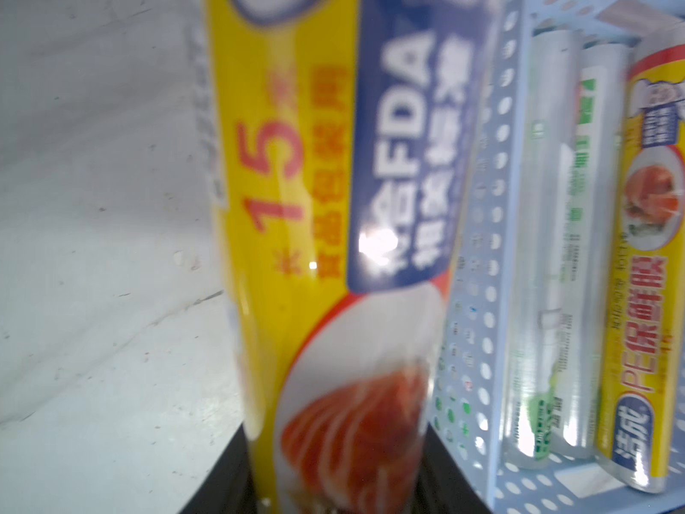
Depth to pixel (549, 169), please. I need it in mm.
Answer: 207 mm.
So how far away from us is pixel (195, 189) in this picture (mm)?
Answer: 185 mm.
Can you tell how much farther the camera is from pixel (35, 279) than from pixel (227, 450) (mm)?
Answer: 101 mm.
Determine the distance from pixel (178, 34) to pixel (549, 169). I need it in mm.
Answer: 262 mm.
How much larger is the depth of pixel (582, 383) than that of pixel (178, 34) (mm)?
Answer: 54 mm.
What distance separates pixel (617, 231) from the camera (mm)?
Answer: 216 mm.
